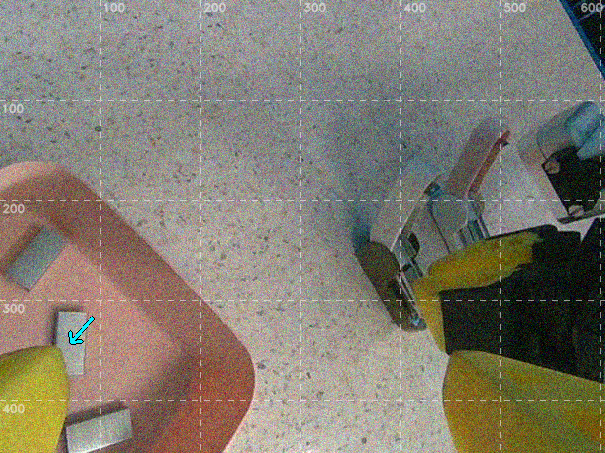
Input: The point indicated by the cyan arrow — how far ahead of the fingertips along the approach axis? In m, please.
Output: Approx. 0.08m.
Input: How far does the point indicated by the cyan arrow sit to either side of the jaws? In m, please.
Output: Left 0.07m.
